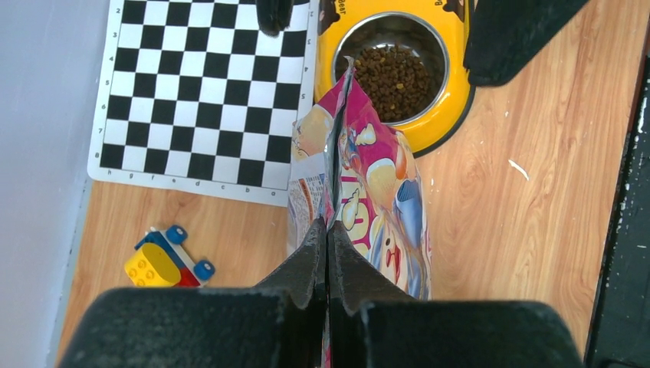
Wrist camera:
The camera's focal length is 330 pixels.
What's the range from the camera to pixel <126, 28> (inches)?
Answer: 20
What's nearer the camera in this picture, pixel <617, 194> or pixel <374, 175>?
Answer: pixel <374, 175>
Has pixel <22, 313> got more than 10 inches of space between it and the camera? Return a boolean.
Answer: true
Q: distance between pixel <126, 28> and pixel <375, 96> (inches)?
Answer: 16
